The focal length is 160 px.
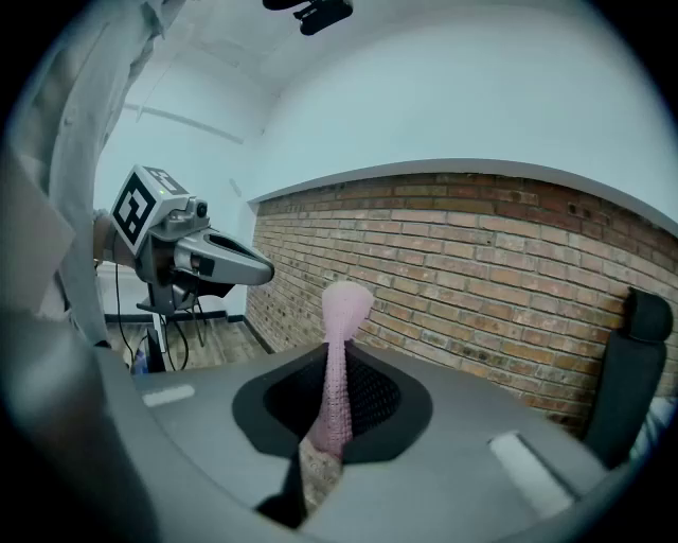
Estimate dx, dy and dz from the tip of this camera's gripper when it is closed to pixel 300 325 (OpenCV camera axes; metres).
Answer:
(-0.261, 0.356, 0.939)

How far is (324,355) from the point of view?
9.4cm

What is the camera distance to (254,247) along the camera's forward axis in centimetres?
162.7

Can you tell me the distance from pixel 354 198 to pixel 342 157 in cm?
22.2

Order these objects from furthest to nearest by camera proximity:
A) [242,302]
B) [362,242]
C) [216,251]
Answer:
[242,302], [362,242], [216,251]

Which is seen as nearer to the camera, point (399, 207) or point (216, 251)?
point (216, 251)

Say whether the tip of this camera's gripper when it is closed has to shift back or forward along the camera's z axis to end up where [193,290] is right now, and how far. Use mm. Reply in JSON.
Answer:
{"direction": "forward", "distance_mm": 72}

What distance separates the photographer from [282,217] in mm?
1289

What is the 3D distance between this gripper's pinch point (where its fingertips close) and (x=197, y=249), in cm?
17.4

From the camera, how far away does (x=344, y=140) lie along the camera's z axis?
69.7cm

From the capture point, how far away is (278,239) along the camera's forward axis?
1308mm

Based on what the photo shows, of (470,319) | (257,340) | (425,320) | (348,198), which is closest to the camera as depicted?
(470,319)

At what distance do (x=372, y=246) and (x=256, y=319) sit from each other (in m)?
1.427

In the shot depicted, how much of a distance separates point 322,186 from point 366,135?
0.449 m

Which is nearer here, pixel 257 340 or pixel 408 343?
pixel 408 343

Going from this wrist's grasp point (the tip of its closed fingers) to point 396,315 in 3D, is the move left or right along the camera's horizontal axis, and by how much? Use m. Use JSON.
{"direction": "right", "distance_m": 0.255}

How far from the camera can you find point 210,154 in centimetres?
124.1

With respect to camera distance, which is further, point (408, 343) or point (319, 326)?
point (319, 326)

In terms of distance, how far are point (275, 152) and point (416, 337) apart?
1699 mm

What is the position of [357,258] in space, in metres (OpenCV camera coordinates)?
(0.093, -0.039, 0.792)

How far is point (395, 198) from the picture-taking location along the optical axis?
0.677 metres

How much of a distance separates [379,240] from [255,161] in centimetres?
177.6

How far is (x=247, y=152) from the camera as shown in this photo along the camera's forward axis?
1.480 m

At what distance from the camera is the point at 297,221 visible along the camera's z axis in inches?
45.08

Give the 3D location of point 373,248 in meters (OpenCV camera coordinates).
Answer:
(0.162, -0.082, 0.739)

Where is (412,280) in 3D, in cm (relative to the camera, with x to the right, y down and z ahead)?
(30.2, 6.0, 61.7)

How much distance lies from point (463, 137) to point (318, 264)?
918 mm
